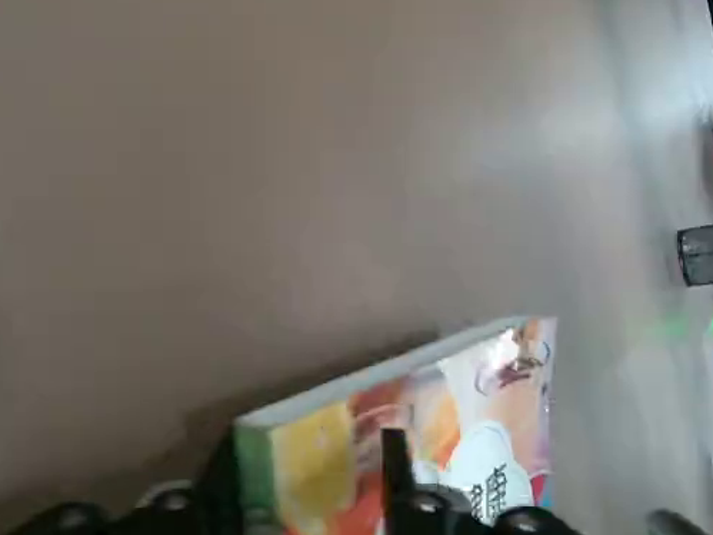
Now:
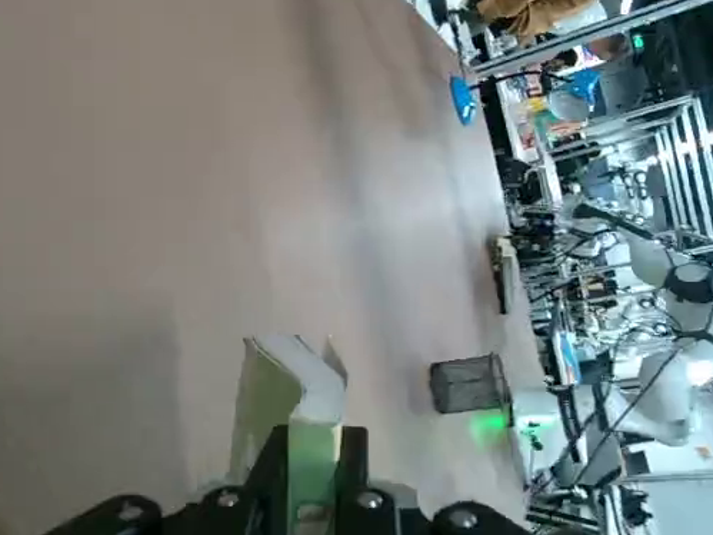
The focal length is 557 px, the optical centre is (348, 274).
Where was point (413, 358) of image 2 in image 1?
[666, 220]
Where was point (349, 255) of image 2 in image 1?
[610, 87]
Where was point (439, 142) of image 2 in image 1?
out of view
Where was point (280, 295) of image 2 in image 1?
[564, 105]
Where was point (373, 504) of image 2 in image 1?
on the gripper
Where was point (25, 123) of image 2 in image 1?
out of view
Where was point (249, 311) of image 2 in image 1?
[543, 110]
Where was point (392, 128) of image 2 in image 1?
out of view
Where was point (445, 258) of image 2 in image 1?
[681, 126]
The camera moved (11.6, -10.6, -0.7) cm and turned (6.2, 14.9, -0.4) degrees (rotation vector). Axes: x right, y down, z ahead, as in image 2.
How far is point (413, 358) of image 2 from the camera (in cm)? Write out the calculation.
Match in image 1: (666, 220)
Lens distortion: small
With the camera's turn undone = (666, 220) rotated by (-6.2, -14.9, 0.4) degrees = (495, 285)
Disparity in x = 495 - 413 = 82 px
Pixels from centre = 495 - 348 = 147 px
Depth = (focal length × move right - pixels from centre × move ahead) / disparity = (557 × 11.6 - 147 × (-0.7)) / 82 = (6461.2 - (-102.9)) / 82 = 6564.1 / 82 = 80.1 cm
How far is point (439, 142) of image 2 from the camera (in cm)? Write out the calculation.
Match in image 1: out of view, so can't triangulate
Estimated depth ≈ 122.5 cm
